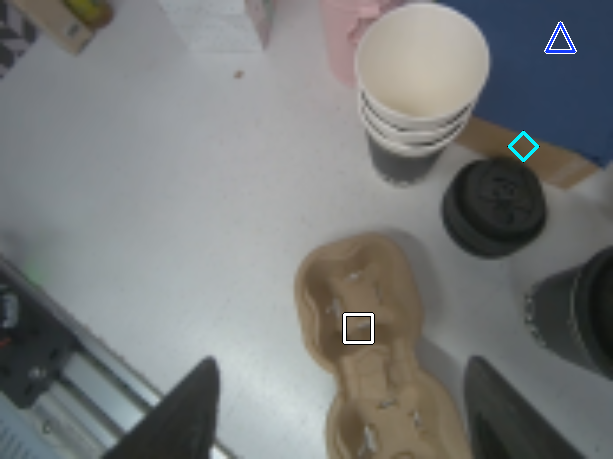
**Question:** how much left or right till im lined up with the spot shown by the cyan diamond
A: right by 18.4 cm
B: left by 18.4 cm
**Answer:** A

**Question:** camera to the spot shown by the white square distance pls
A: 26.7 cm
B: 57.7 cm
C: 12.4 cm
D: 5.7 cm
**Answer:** A

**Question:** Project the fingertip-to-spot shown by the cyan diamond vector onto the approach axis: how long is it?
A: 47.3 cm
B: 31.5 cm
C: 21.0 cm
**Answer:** C

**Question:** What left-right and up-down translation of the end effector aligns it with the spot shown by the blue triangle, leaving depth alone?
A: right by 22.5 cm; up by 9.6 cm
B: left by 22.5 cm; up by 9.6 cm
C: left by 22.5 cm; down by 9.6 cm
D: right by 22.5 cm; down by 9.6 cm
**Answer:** A

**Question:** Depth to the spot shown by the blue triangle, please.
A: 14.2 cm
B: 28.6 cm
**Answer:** B

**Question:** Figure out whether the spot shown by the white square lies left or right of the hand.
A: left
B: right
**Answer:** B

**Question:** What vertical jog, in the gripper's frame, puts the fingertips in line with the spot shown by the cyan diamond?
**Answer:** Up by 1.0 cm.

